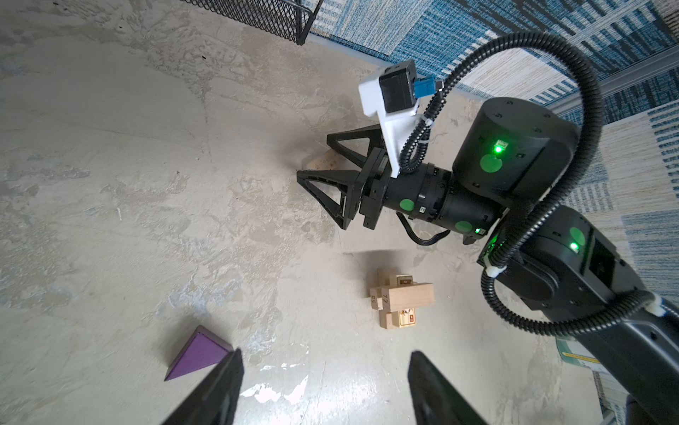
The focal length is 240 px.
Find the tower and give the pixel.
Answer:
(402, 298)

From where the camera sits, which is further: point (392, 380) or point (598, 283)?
point (392, 380)

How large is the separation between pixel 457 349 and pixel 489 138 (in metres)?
0.35

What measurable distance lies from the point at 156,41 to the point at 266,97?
13.3cm

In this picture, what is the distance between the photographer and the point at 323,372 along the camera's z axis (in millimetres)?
289

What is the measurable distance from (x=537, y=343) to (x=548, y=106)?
0.60m

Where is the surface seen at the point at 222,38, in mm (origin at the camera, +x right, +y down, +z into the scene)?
(-137, -206, 315)

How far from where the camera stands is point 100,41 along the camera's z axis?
0.833 ft

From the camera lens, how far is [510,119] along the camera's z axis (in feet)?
0.59

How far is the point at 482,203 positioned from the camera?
22.9 cm

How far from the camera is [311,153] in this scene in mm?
340

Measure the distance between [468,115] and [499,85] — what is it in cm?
14.5

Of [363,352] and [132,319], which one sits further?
[363,352]

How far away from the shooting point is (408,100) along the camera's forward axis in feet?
0.66

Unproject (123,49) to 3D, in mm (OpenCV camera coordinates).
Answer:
(-223, -160, 262)

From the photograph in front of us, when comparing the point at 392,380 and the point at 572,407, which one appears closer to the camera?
the point at 392,380

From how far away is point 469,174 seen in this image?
20.9 centimetres

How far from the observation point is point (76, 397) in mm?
197

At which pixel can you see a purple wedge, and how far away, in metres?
(198, 353), 0.214 metres
